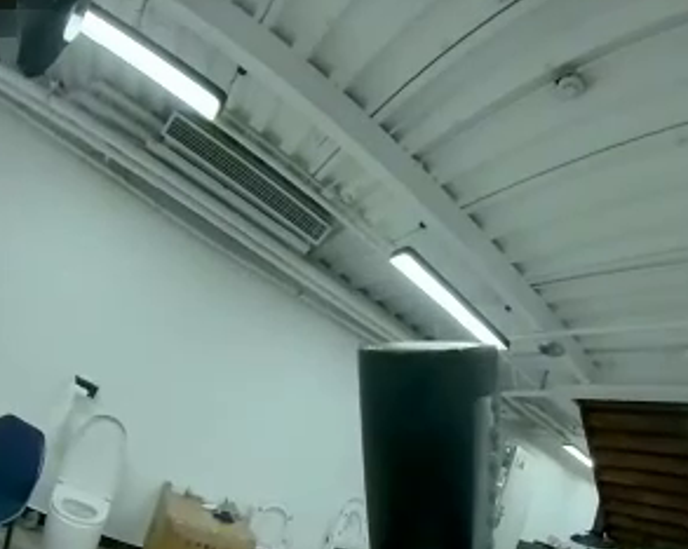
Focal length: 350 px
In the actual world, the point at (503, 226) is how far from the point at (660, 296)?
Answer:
About 113 cm.
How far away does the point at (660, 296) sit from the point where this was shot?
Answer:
About 171 cm.
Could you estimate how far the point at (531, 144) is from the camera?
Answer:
About 157 cm.
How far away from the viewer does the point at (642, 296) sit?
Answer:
About 181 cm.
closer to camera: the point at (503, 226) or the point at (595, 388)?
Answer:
The point at (503, 226).
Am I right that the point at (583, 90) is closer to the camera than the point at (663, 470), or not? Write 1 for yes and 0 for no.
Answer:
1
